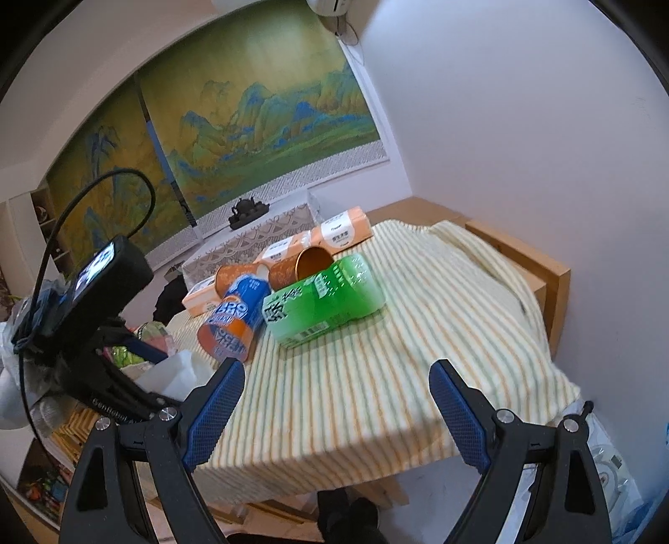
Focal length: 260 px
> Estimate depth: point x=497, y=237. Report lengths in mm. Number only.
359
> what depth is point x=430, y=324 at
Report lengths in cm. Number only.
23
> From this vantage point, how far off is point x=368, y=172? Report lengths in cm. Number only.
169
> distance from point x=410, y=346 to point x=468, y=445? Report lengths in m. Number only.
0.15
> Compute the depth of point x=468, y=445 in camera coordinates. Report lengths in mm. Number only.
67
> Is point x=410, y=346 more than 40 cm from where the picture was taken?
No
